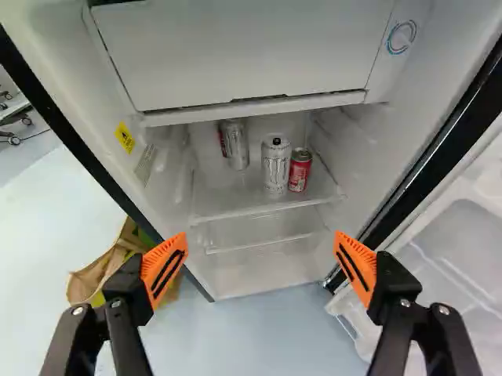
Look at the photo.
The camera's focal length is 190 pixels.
What's the overall length of the taller silver can located at 276,146? Reply in plain English.

The longest visible dimension of the taller silver can located at 276,146 is 0.140 m.

Can you estimate how wide the taller silver can located at 276,146 actually is? Reply in plain English.

The real width of the taller silver can located at 276,146 is roughly 0.058 m.

Depth estimate for the taller silver can located at 276,146, please. Reply in plain English.

From the lens, the taller silver can located at 276,146 is about 0.370 m away.

What's the z-distance of the red can located at 300,156 from the camera? Reply in plain English.

The distance between the lens and the red can located at 300,156 is 0.431 m.

Quick one: depth of the fridge located at 386,86? Reply in plain English.

The range from the camera to the fridge located at 386,86 is 0.286 m.

